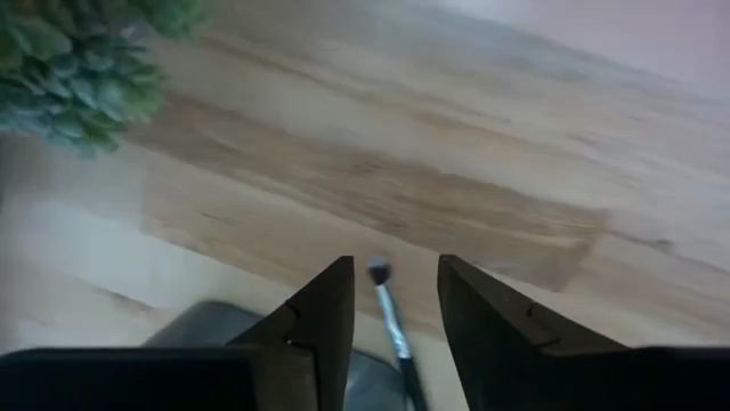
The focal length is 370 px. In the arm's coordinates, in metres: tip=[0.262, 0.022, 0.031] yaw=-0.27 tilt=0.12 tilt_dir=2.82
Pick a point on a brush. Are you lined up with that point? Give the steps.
Brush: pixel (379, 266)
Spot straight below the gripper: (405, 216)
Offset right in the image ≈ -0.012 m
Offset up in the image ≈ -0.025 m
Image right, in the arm's axes = (cos(yaw), sin(yaw)) = (cos(-0.27), sin(-0.27)) = (0.964, -0.267)
Image up, in the arm's axes = (-sin(yaw), cos(yaw)) = (0.267, 0.964)
Move = offset right * image right + offset up * image up = -0.012 * (0.964, -0.267) + (-0.025) * (0.267, 0.964) = (-0.018, -0.021) m
Target = tip + move = (0.262, 0.022) + (-0.018, -0.021) = (0.244, 0.001) m
Distance to move = sqrt((-0.018)^2 + (-0.021)^2) = 0.028 m
Lined up (within 0.02 m)? 0.028 >= 0.02, so no
